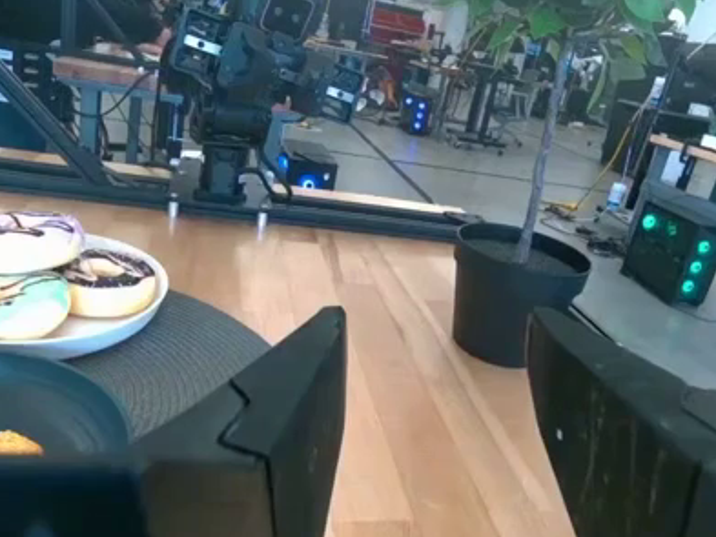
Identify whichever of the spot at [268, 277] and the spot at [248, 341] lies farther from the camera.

spot at [268, 277]

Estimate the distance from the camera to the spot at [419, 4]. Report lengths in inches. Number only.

169.9

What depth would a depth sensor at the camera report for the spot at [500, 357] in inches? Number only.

20.0

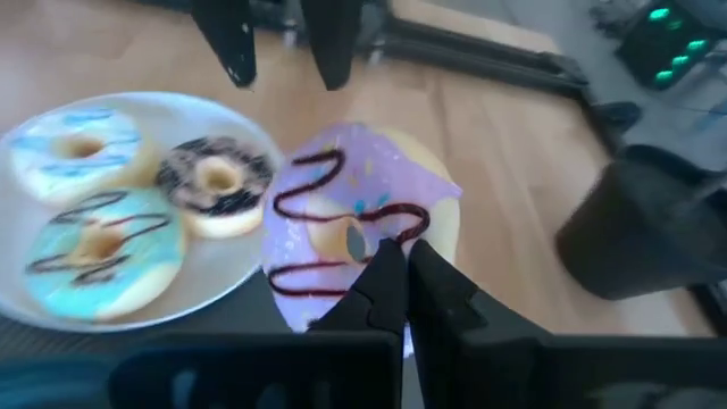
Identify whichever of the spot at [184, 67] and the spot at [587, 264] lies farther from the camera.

spot at [184, 67]

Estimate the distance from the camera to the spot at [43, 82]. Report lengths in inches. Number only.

12.1

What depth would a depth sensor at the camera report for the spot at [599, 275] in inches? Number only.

12.2

